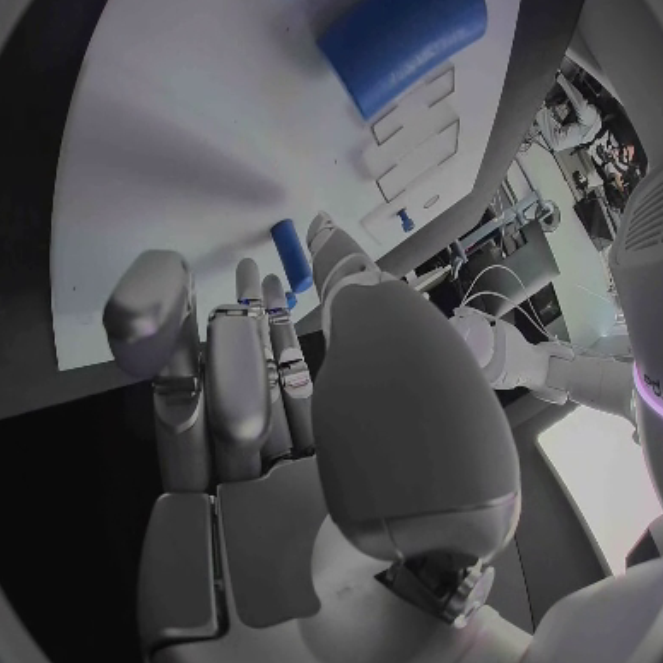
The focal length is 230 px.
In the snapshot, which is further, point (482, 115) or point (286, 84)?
point (482, 115)

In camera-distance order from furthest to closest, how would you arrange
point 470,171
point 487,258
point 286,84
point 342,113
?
point 487,258
point 470,171
point 342,113
point 286,84

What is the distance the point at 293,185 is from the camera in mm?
124

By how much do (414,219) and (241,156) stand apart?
24.8cm

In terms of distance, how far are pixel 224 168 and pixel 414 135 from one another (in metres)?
0.11

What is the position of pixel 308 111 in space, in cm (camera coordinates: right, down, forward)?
(-1.1, -8.4, 9.0)

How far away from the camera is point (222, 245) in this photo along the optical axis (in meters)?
0.12

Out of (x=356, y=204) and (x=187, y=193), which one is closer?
(x=187, y=193)

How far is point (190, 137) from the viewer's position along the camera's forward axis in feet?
0.20

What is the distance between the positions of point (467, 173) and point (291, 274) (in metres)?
0.26

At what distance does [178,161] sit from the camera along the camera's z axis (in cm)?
6.6

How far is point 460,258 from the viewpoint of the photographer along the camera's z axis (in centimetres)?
123.4

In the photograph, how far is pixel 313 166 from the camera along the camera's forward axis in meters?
0.12

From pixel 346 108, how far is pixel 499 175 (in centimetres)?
38.4

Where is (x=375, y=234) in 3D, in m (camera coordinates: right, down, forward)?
(0.051, -0.090, 0.254)

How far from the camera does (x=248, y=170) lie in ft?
0.31

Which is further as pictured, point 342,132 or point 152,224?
point 342,132

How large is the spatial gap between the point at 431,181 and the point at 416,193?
0.02 meters

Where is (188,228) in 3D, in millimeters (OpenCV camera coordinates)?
(-71, -41, 97)

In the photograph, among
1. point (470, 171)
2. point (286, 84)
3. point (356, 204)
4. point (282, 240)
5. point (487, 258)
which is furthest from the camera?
point (487, 258)

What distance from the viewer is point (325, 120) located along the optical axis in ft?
0.32

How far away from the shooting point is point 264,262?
0.17m

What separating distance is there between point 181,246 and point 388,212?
18.8 centimetres
